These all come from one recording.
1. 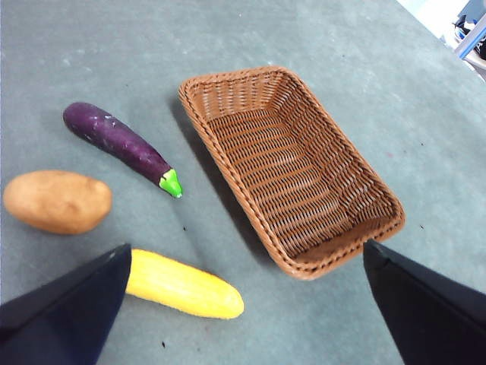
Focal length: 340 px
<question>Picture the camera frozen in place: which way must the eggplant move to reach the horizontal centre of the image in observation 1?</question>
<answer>Right.</answer>
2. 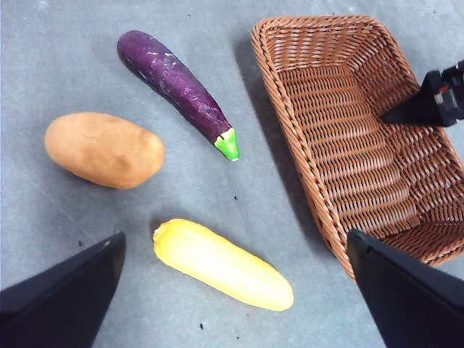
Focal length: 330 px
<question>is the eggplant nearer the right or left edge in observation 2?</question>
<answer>Left.</answer>
